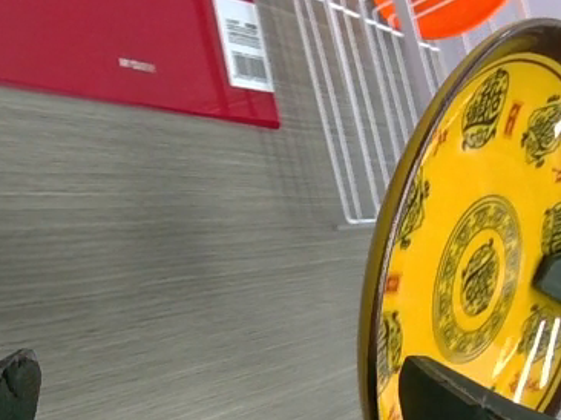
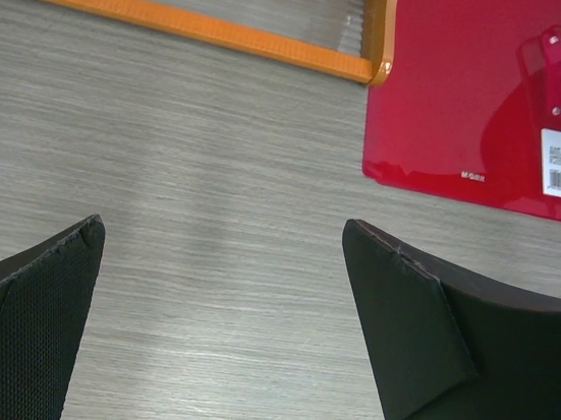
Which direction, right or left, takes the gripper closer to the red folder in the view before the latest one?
left
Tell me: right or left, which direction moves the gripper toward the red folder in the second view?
right
